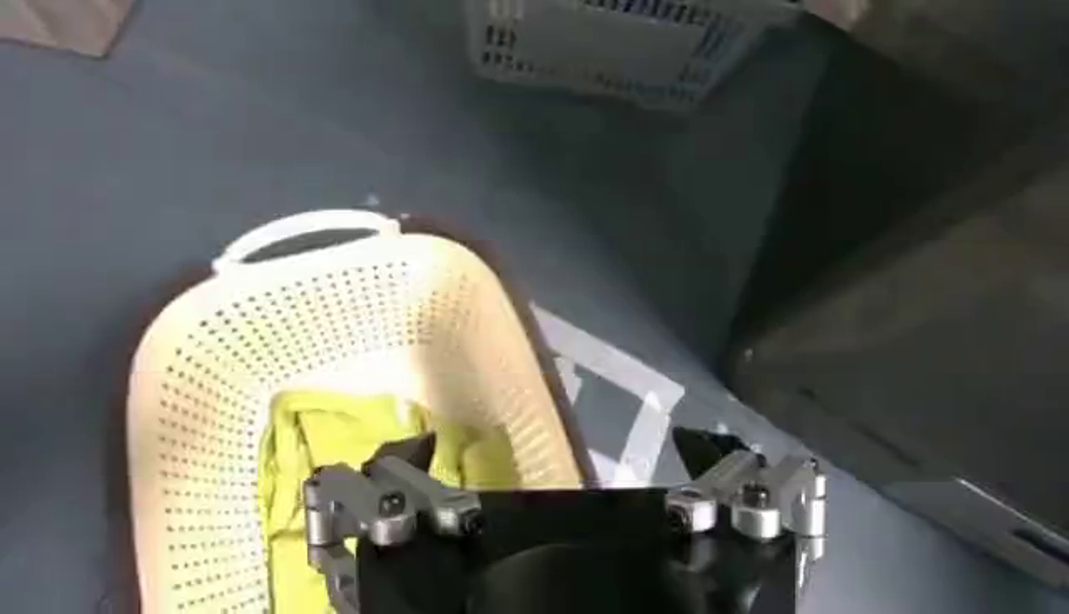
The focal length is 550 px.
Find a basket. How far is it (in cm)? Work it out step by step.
Pixel: (647, 52)
Opposite edges: (470, 55), (747, 55)
Span in the image = 747 − 470 = 277 px
Actual span ≈ 39.7 cm
Distance = focal length × actual span ÷ span in the image = 550 × 39.7 ÷ 277 = 78.8 cm
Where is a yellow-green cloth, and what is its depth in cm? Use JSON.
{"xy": [328, 427], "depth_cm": 56.8}
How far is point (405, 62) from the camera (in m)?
0.843
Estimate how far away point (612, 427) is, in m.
0.655
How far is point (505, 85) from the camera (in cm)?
85.3
